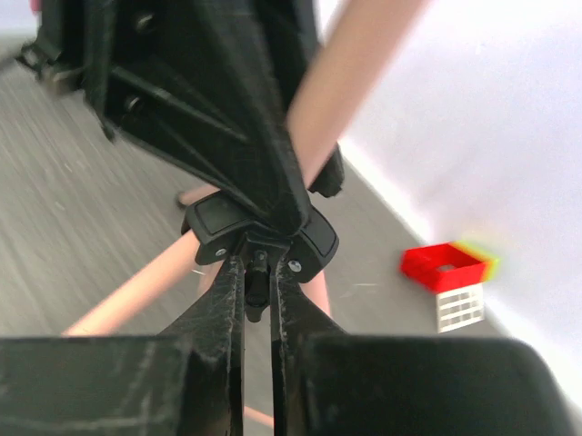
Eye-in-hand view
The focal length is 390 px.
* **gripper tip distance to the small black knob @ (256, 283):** 0.031 m
